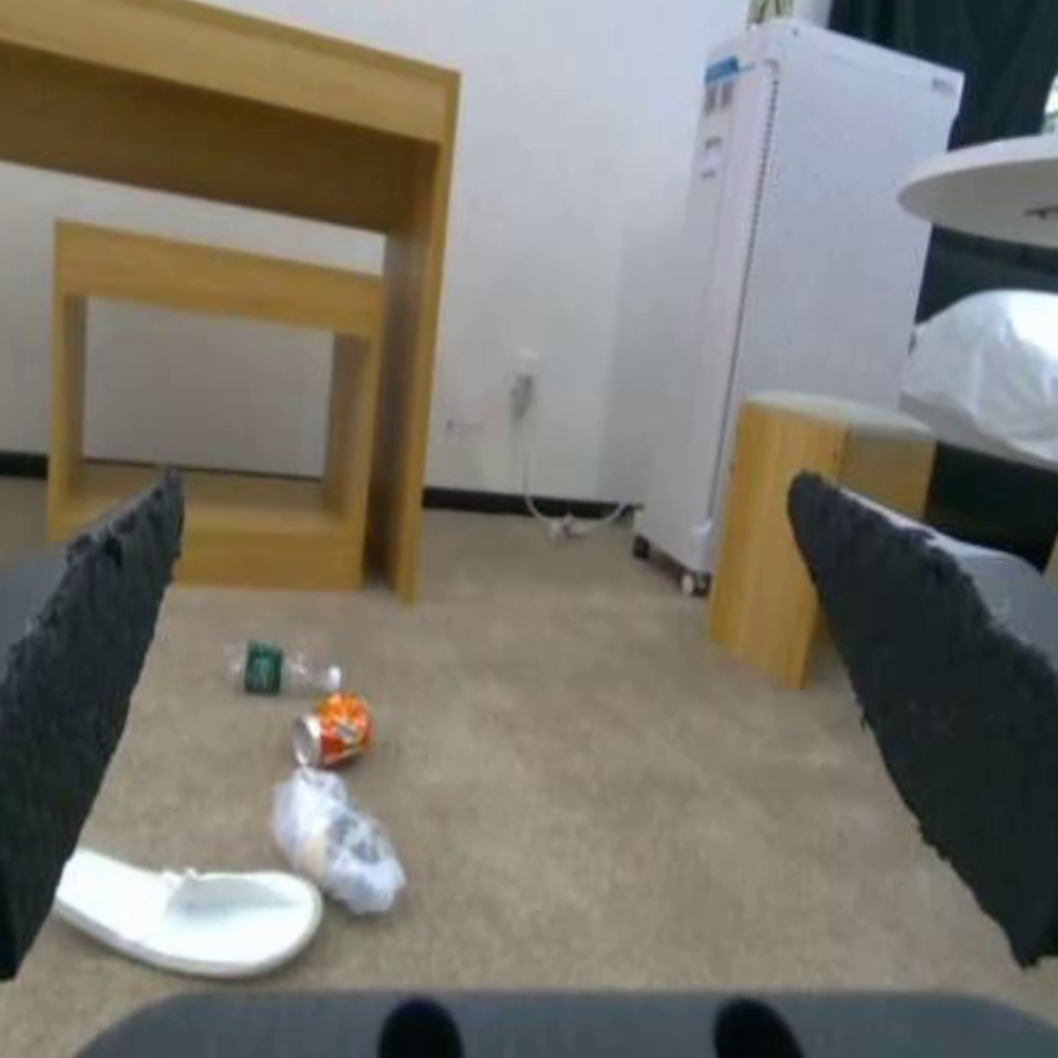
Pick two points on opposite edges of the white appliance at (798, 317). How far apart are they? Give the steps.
Actual span ≈ 57.5 cm
Edge pixels: (681, 294), (908, 340)
Apparent span = sqrt((908 - 681)^2 + (340 - 294)^2) = 232 px
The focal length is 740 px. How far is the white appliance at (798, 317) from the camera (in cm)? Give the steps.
Distance from the camera = focal length * actual span / apparent span = 740 * 57.5 / 232 = 183.4 cm
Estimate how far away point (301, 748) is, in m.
0.949
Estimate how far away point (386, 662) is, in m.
1.260
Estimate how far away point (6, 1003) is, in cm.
60.5
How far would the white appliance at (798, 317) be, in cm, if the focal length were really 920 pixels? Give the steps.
Distance from the camera = focal length * actual span / apparent span = 920 * 57.5 / 232 = 228.0 cm
